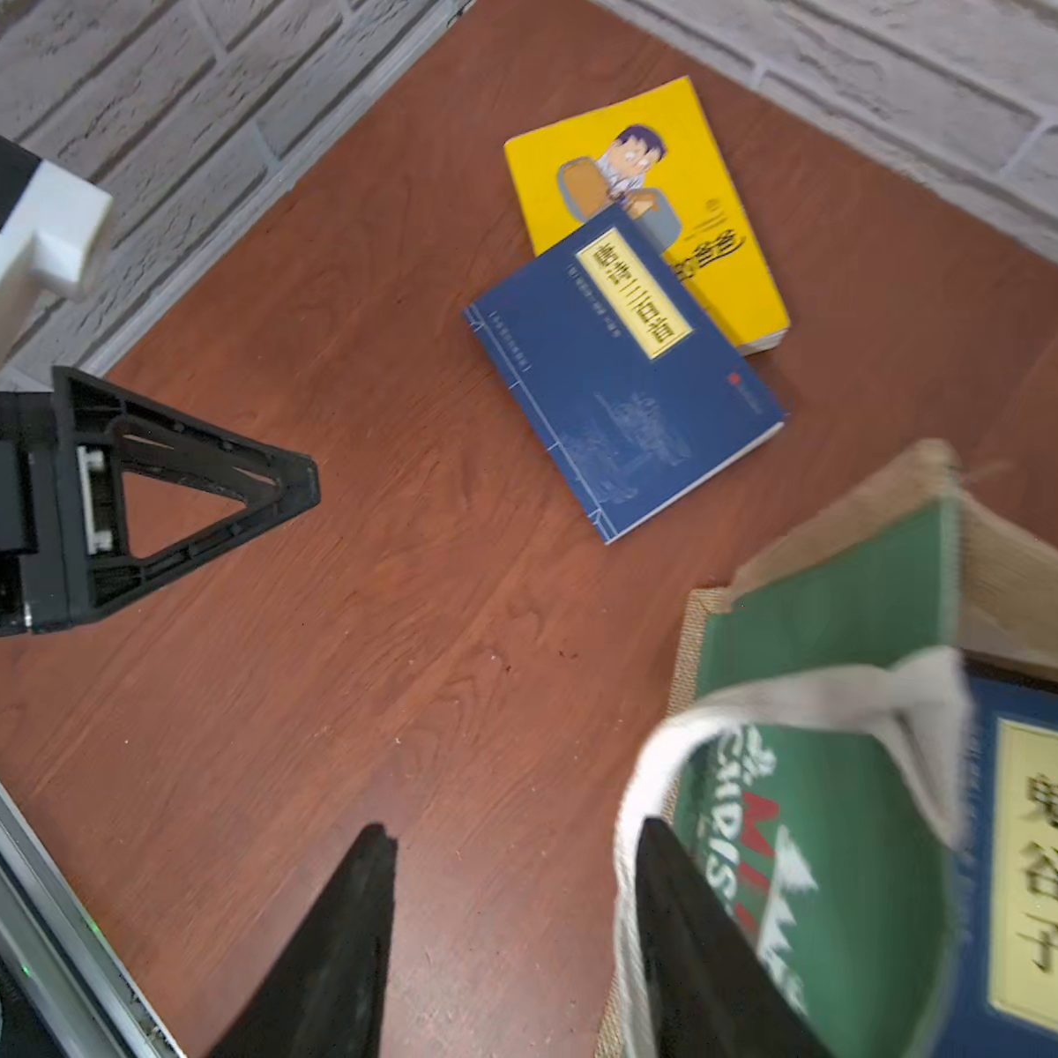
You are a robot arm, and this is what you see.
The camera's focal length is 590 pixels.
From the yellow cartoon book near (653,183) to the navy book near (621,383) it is 6.1 inches.
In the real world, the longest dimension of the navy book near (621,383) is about 7.2 inches.
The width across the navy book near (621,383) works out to 5.1 inches.
